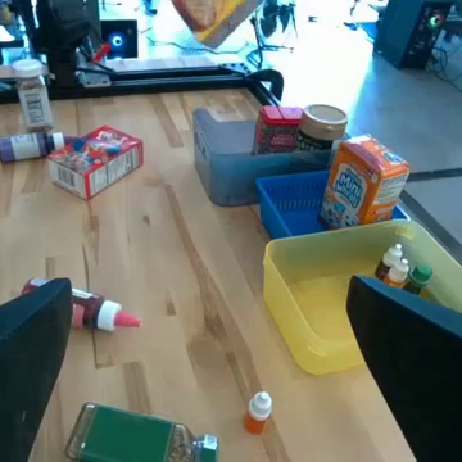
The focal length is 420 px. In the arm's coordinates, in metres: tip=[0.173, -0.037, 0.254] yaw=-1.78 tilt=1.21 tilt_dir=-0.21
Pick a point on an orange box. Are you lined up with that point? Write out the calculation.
Orange box: at (370, 171)
Spot straight below the gripper: below the picture
Error right in the picture ≈ 0.190 m
Error up in the picture ≈ 0.299 m
Picture right, in the arm's axes = (cos(yaw), sin(yaw)) = (cos(-1.78), sin(-1.78)) = (-0.208, -0.978)
Picture up, in the arm's axes = (-sin(yaw), cos(yaw)) = (0.978, -0.208)
Move = error right × picture right + error up × picture up = 0.190 × (-0.208, -0.978) + 0.299 × (0.978, -0.208) = (0.253, -0.248) m
Goal = tip + move = (0.173, -0.037) + (0.253, -0.248) = (0.426, -0.285) m
Distance to move = √(0.253² + (-0.248)²) = 0.354 m
Lined up (within 0.02 m)? 0.354 ≥ 0.02, so no
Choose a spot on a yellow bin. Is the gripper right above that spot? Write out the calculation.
Yellow bin: at (313, 262)
Spot straight below the gripper: below the picture
Error right in the picture ≈ 0.136 m
Error up in the picture ≈ 0.247 m
Picture right, in the arm's axes = (cos(yaw), sin(yaw)) = (cos(-1.78), sin(-1.78)) = (-0.208, -0.978)
Picture up, in the arm's axes = (-sin(yaw), cos(yaw)) = (0.978, -0.208)
Move = error right × picture right + error up × picture up = 0.136 × (-0.208, -0.978) + 0.247 × (0.978, -0.208) = (0.213, -0.184) m
Goal = tip + move = (0.173, -0.037) + (0.213, -0.184) = (0.386, -0.221) m
Distance to move = √(0.213² + (-0.184)²) = 0.281 m
Lined up (within 0.02 m)? 0.281 ≥ 0.02, so no
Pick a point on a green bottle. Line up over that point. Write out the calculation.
Green bottle: at (421, 273)
Spot straight below the gripper: below the picture
Error right in the picture ≈ 0.227 m
Error up in the picture ≈ 0.206 m
Picture right, in the arm's axes = (cos(yaw), sin(yaw)) = (cos(-1.78), sin(-1.78)) = (-0.208, -0.978)
Picture up, in the arm's axes = (-sin(yaw), cos(yaw)) = (0.978, -0.208)
Move = error right × picture right + error up × picture up = 0.227 × (-0.208, -0.978) + 0.206 × (0.978, -0.208) = (0.154, -0.265) m
Goal = tip + move = (0.173, -0.037) + (0.154, -0.265) = (0.327, -0.302) m
Distance to move = √(0.154² + (-0.265)²) = 0.306 m
Lined up before the move (within 0.02 m)? 0.306 ≥ 0.02, so no
